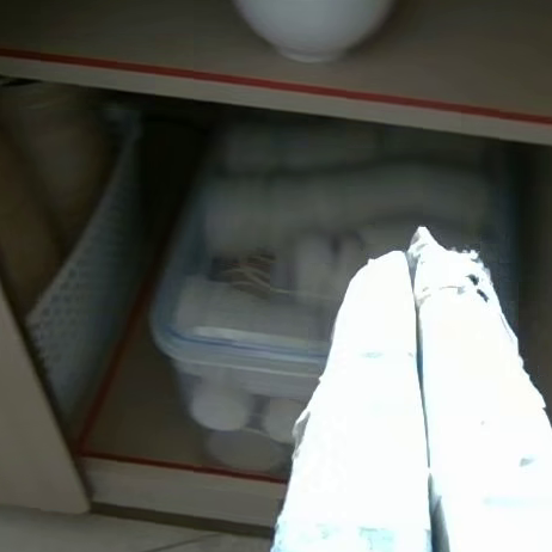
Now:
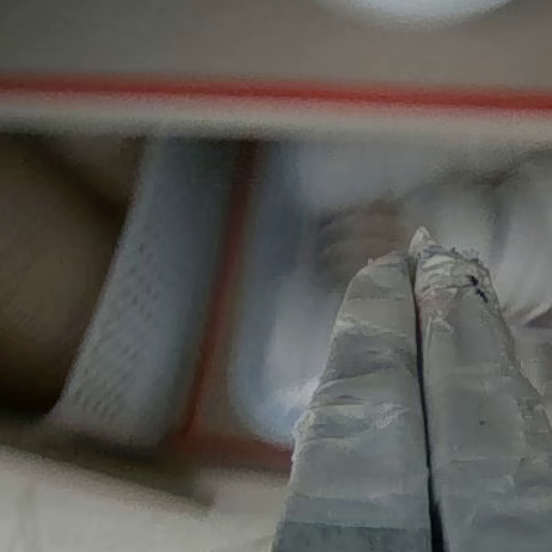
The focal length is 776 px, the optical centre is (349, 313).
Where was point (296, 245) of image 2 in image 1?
[205, 259]
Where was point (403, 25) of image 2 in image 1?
[298, 64]
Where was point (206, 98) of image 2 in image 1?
[191, 80]
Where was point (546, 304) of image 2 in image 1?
hidden
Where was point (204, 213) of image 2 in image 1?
[125, 275]
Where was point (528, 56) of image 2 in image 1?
[360, 83]
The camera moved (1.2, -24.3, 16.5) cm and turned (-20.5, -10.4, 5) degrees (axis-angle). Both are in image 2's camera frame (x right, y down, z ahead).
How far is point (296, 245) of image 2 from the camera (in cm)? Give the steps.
Same point in image 1: (205, 259)
Lens distortion: small
With the camera's turn undone = (205, 259) rotated by (20.5, 10.4, -5) degrees = (325, -29)
Disparity in y = -29 - 245 = -274 px
Pixels from centre = -29 - 313 = -342 px
Depth = (focal length * move down - pixels from centre * move ahead) / disparity = (776 * (-24.3) - (-342) * 16.5) / (-274) = (-18856.8 - (-5643)) / (-274) = -13213.8 / (-274) = 48.2 cm
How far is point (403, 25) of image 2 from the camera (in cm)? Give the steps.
Same point in image 1: (298, 64)
Lens distortion: small
With the camera's turn undone = (298, 64) rotated by (20.5, 10.4, -5) degrees = (405, -301)
Disparity in y = -301 - 25 = -326 px
Pixels from centre = -301 - 313 = -614 px
Depth = (focal length * move down - pixels from centre * move ahead) / disparity = (776 * (-24.3) - (-614) * 16.5) / (-326) = (-18856.8 - (-10131)) / (-326) = -8725.8 / (-326) = 26.8 cm
